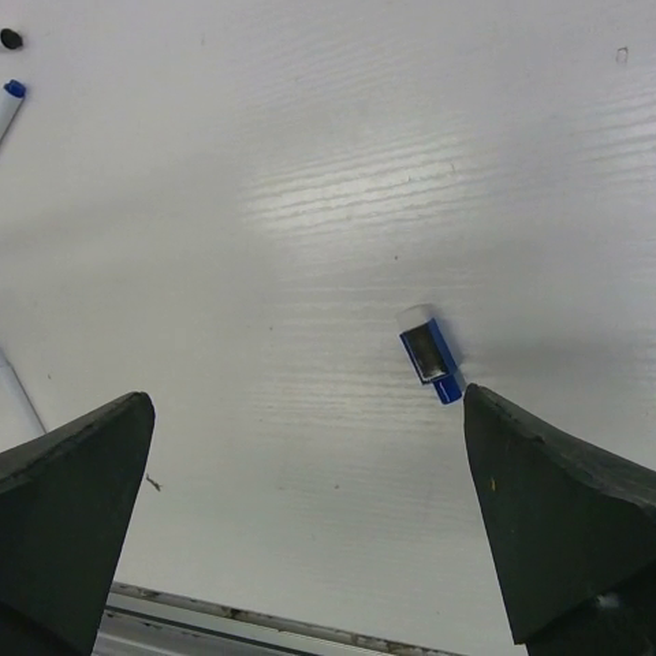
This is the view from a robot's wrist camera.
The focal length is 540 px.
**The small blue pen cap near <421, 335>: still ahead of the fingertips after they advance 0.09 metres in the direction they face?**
no

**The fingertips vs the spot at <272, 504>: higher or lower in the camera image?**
In the camera image, the fingertips appear higher than the spot at <272, 504>.

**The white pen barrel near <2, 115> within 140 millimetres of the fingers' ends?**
no

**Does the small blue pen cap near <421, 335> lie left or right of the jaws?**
Confirmed: right.

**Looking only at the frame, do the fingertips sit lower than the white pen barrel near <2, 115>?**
Yes.

